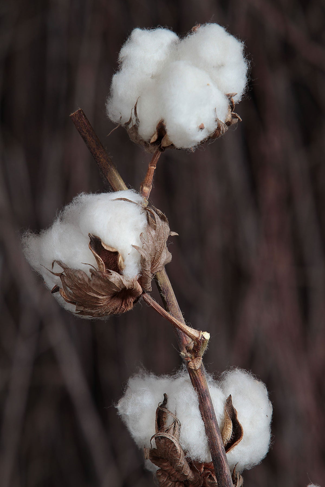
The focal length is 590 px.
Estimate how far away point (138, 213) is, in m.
0.260
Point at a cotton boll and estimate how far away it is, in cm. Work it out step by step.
Pixel: (76, 236)
Opposite edges: (29, 263), (143, 210)
Size in pixels = √((143 − 29)² + (263 − 210)²) = 126 px
True size ≈ 5.5 cm
Depth = focal length × true size / size in pixels = 590 × 5.5 / 126 = 25.8 cm
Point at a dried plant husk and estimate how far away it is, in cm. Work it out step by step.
Pixel: (110, 272)
Opposite edges: (72, 304), (170, 232)
Size in pixels = √((170 − 72)² + (304 − 232)²) = 122 px
True size ≈ 5.3 cm
Depth = focal length × true size / size in pixels = 590 × 5.3 / 122 = 25.6 cm
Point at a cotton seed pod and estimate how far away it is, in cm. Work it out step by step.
Pixel: (102, 253)
Opposite edges: (44, 277), (166, 222)
Size in pixels = √((166 − 44)² + (277 − 222)²) = 134 px
True size ≈ 5.9 cm
Depth = focal length × true size / size in pixels = 590 × 5.9 / 134 = 26.0 cm
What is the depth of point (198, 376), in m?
0.284
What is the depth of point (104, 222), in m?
0.253
